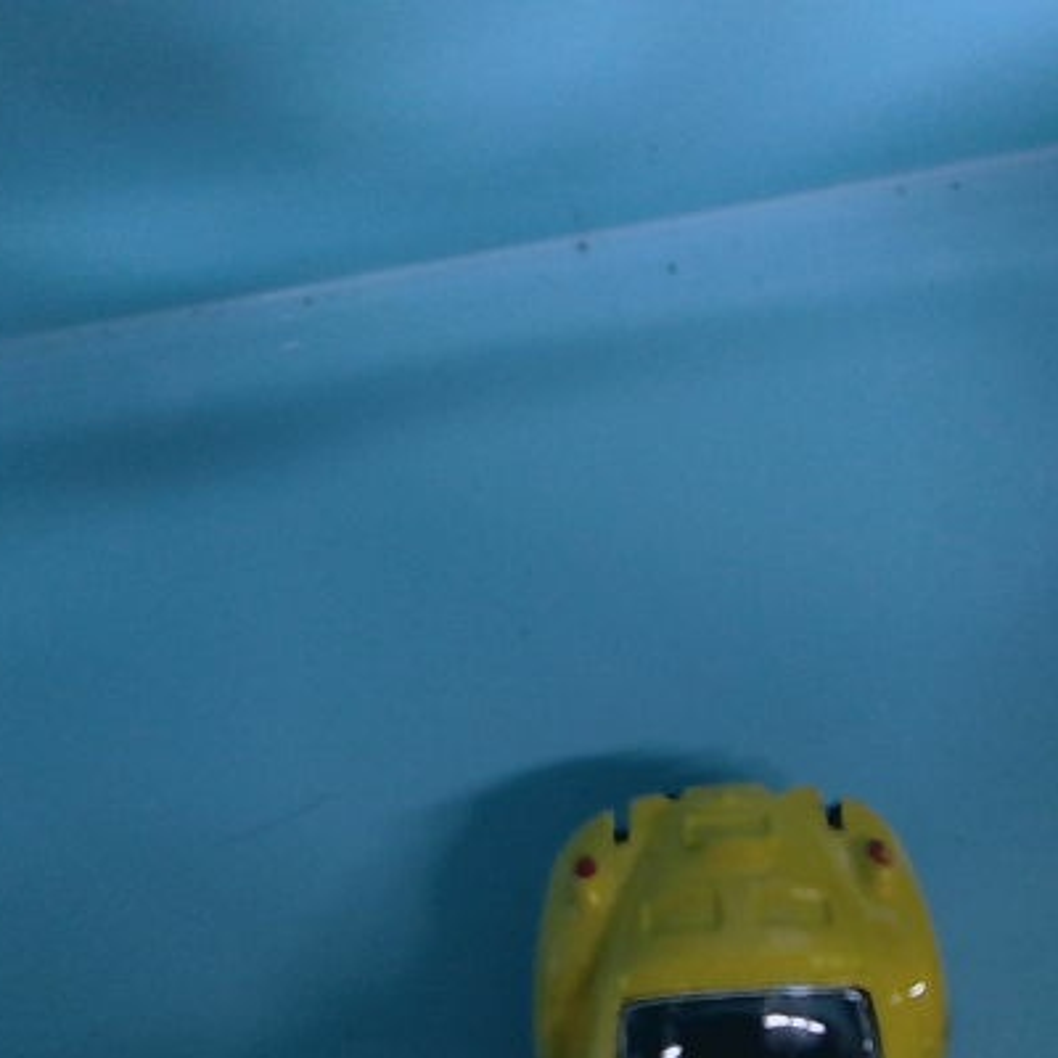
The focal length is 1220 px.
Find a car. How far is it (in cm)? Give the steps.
Pixel: (739, 1019)
Edges: (535, 1027), (948, 1027)
Apparent size = 948 - 535 = 413 px
True size ≈ 4.3 cm
Depth = focal length · true size / apparent size = 1220 · 4.3 / 413 = 12.7 cm
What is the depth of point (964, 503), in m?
0.159
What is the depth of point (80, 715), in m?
0.164
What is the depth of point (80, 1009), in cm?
17.0
